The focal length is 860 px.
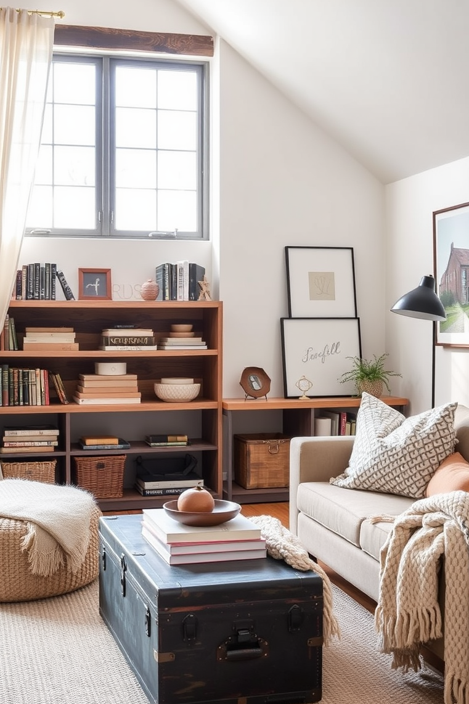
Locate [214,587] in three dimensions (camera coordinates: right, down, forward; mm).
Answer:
(-55, 643, 2349)

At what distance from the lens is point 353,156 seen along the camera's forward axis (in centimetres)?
578

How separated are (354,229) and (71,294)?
6.44ft

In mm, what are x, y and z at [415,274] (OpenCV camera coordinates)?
(1125, -486, 5368)

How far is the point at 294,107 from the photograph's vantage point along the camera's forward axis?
5.67 meters

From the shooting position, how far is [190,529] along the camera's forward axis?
2.60m

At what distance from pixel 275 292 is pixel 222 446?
1.10m

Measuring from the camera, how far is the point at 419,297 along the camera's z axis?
158 inches

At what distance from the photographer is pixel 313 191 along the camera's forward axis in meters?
5.72

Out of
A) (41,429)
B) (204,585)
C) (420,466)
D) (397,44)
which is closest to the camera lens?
(204,585)

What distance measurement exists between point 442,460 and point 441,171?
2.19 meters

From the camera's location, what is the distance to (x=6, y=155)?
496 cm

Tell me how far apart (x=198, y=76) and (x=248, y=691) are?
4.32 metres

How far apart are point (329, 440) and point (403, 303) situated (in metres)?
0.74

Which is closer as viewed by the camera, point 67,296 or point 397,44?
point 397,44

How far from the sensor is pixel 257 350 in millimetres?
5601

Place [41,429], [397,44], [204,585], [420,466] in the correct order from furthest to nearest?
[41,429] → [397,44] → [420,466] → [204,585]

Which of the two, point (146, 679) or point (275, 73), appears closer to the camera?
point (146, 679)

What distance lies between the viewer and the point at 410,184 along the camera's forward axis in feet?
17.8

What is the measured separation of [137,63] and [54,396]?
7.23 feet

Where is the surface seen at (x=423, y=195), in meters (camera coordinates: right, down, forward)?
(1.15, -0.95, 5.23)

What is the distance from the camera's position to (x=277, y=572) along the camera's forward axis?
2.49 meters

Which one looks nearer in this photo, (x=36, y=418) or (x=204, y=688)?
(x=204, y=688)
